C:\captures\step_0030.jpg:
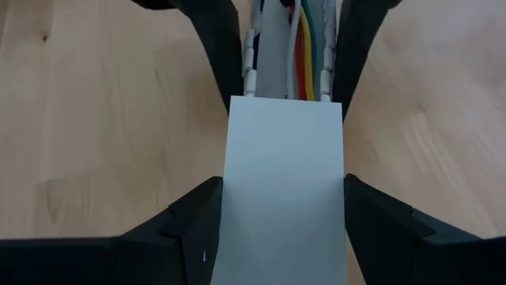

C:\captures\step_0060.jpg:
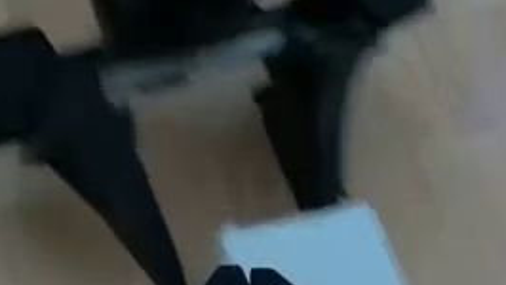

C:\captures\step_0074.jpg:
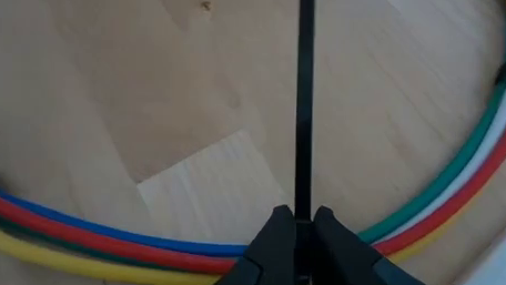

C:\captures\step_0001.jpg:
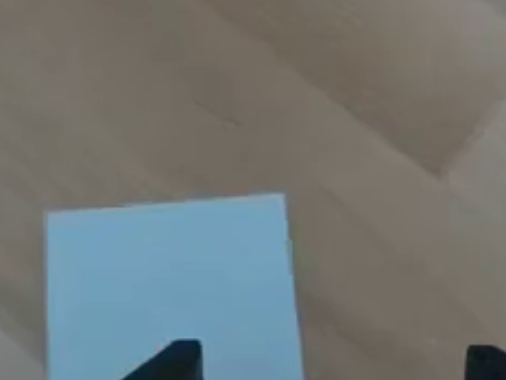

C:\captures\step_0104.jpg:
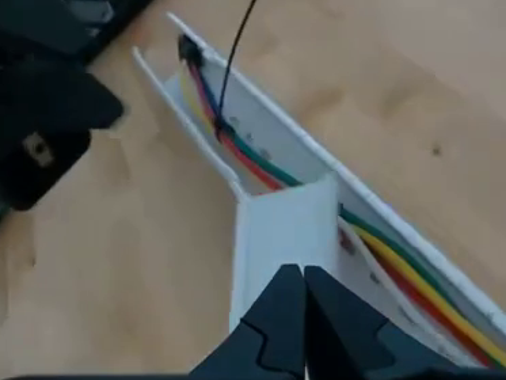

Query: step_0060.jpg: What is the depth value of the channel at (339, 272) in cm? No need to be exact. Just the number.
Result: 19
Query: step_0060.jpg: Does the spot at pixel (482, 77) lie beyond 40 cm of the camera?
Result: no
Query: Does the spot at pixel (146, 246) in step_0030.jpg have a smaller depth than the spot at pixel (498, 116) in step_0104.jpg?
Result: yes
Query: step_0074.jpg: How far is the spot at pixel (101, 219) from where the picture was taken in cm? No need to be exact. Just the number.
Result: 11
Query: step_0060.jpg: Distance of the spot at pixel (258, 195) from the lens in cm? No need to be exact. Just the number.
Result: 26
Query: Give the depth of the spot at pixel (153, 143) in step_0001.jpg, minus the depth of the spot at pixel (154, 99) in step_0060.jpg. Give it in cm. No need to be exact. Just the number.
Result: -11
